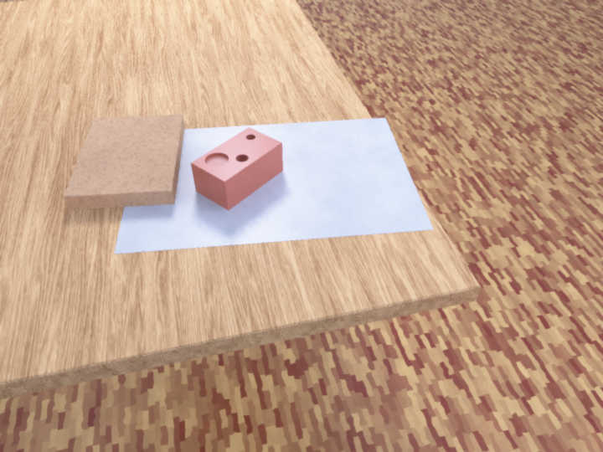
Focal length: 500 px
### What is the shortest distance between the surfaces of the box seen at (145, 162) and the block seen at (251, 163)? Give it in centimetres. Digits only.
2.7

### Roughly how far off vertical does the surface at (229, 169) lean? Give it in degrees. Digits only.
89

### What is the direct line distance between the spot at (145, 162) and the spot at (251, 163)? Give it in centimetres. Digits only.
16.4

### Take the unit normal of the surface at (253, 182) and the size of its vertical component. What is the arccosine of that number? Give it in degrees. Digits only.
90

